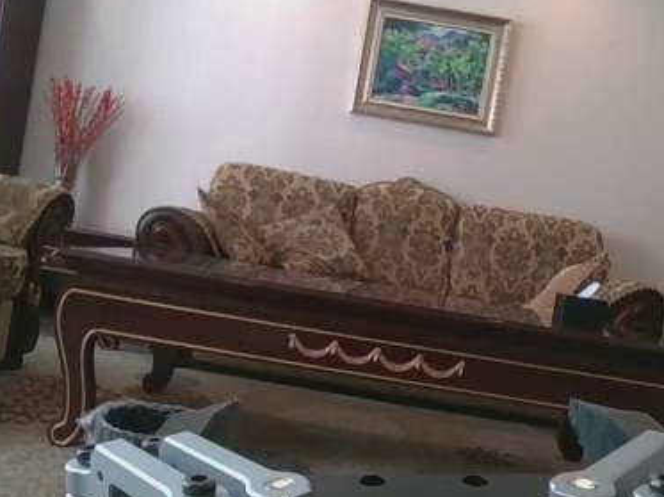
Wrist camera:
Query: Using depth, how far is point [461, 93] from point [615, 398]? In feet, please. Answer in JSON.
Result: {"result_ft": 7.9}
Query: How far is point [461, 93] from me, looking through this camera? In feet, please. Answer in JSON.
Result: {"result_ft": 12.5}
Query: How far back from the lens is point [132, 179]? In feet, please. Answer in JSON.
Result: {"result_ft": 13.0}
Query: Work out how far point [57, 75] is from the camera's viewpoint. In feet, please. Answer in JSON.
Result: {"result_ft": 13.0}
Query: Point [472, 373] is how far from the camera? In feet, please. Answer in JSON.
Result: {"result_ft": 5.8}
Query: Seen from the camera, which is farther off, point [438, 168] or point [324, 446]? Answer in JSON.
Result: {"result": "point [438, 168]"}
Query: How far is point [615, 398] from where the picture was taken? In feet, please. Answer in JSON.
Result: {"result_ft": 5.7}
